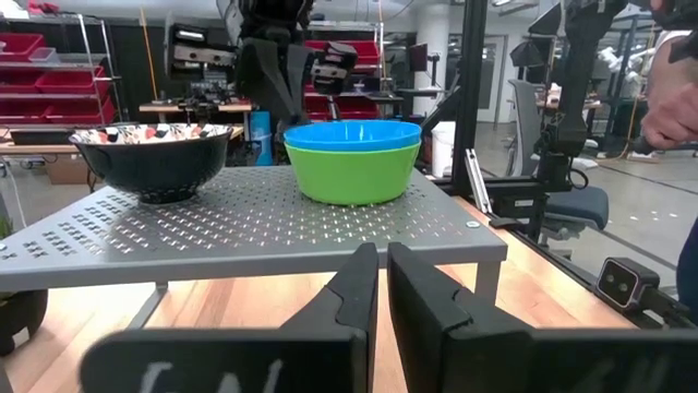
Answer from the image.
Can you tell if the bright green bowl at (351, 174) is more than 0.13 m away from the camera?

yes

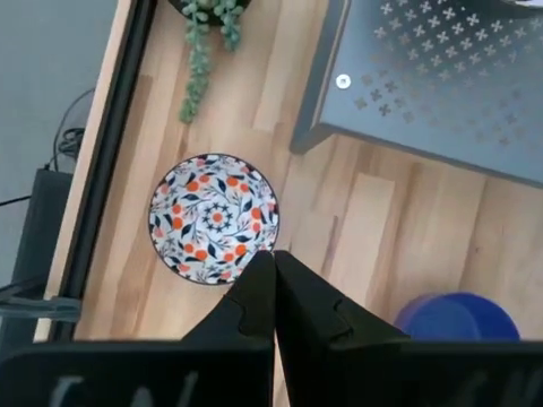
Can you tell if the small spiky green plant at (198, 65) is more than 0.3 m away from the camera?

yes

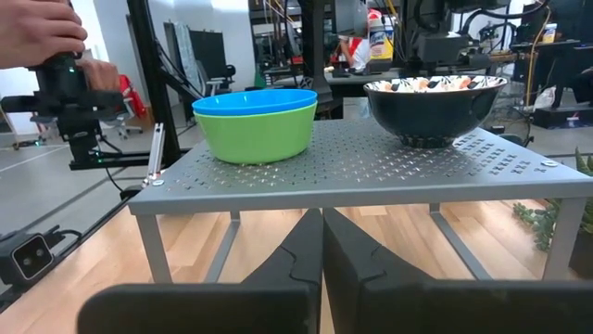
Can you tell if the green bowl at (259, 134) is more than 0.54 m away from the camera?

no

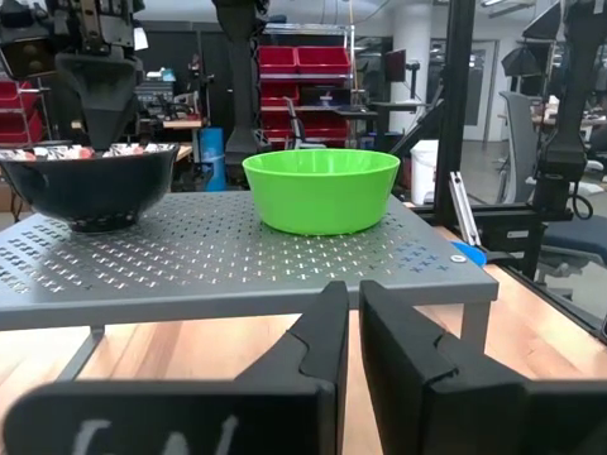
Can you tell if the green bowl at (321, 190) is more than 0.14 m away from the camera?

yes

